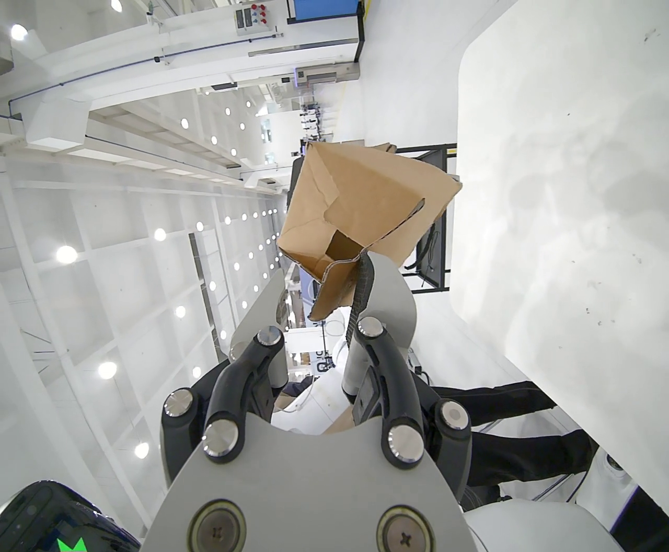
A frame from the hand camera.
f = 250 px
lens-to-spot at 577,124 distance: 0.28 m
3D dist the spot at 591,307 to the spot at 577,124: 0.23 m
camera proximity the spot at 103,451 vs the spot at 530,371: the spot at 530,371
